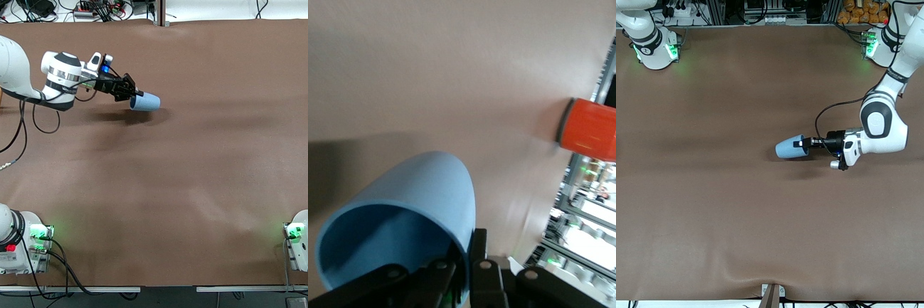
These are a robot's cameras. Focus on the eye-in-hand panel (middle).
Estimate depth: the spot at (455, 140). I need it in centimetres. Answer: Roughly 37 centimetres.
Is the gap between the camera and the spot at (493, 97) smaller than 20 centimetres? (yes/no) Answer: No.
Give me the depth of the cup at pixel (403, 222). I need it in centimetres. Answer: Roughly 20 centimetres.
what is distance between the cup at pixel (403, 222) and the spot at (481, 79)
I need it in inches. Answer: Roughly 9 inches.
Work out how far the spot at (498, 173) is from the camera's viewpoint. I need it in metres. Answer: Roughly 0.56 metres.
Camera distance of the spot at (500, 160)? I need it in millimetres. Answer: Roughly 546 millimetres.
